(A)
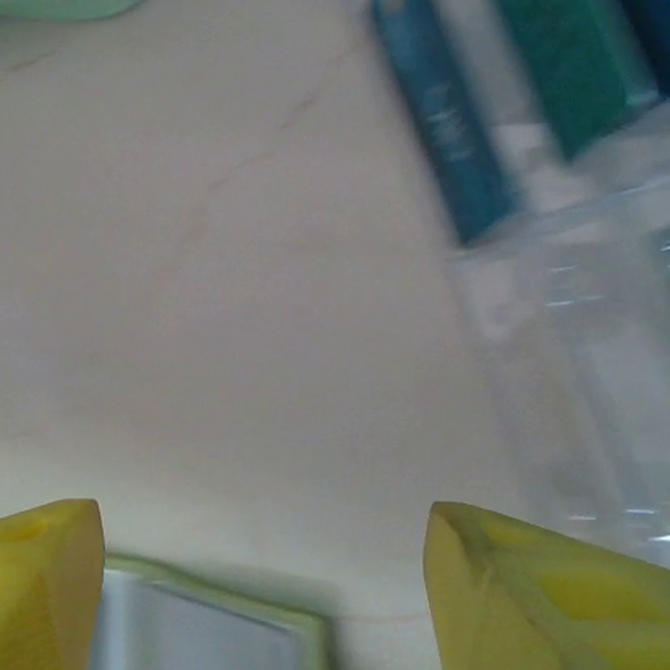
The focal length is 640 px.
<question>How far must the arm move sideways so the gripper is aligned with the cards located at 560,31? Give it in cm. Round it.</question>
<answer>Right: 7 cm.</answer>
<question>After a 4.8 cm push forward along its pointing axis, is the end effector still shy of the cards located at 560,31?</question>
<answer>Yes.</answer>
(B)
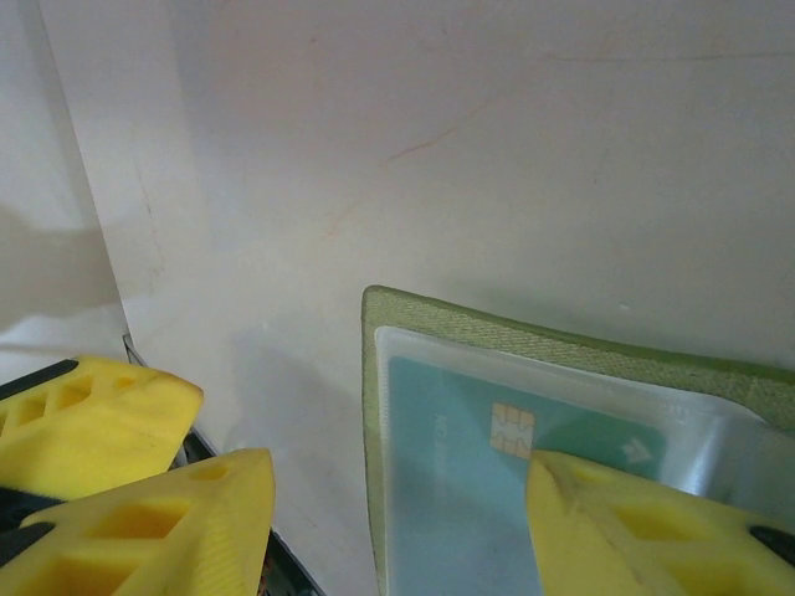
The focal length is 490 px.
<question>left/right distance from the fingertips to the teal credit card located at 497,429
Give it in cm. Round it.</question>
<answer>Right: 2 cm.</answer>
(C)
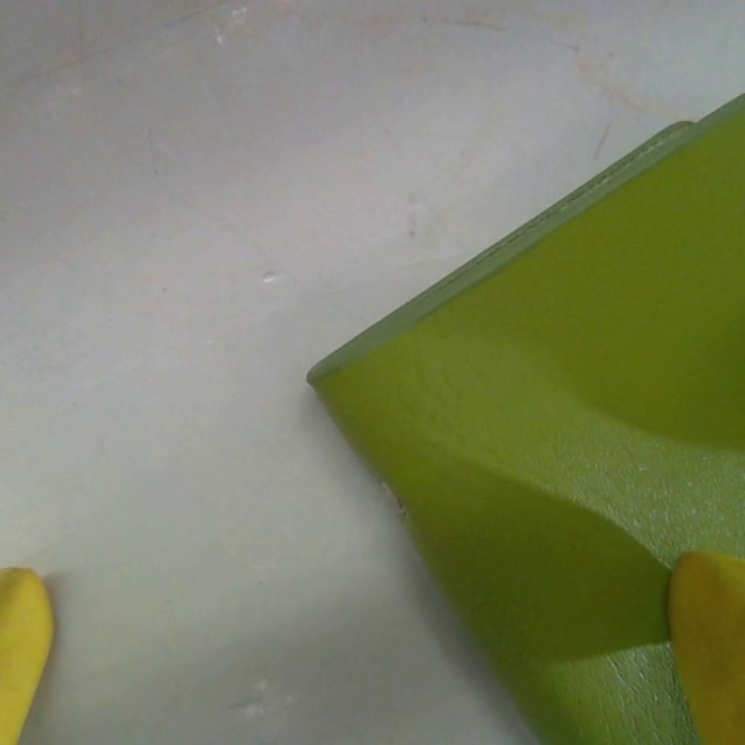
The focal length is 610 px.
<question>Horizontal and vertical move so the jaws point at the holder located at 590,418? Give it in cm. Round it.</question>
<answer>Right: 3 cm and up: 3 cm.</answer>
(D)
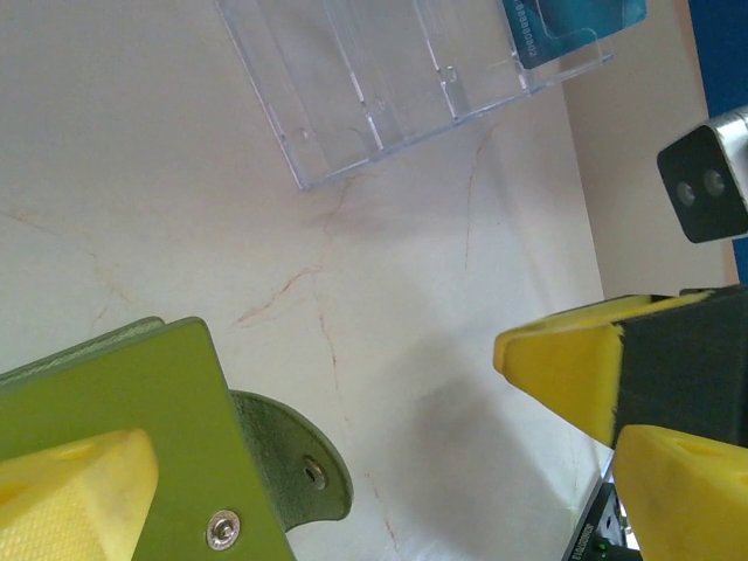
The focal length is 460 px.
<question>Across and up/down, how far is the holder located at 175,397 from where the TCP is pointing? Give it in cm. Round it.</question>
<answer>Left: 5 cm and up: 0 cm.</answer>
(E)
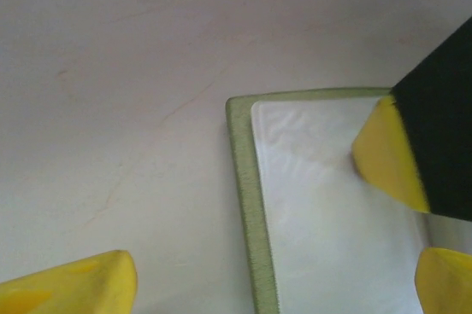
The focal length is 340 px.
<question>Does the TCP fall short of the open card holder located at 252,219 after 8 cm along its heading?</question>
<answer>No.</answer>
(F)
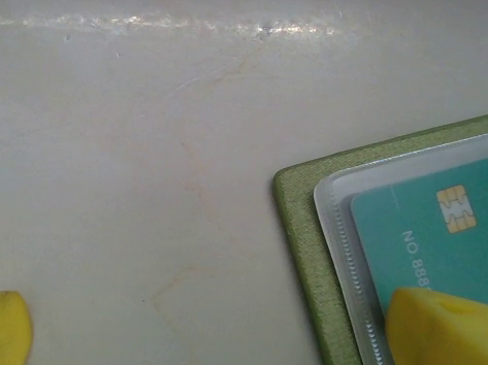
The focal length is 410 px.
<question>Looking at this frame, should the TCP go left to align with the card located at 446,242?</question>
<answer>No.</answer>
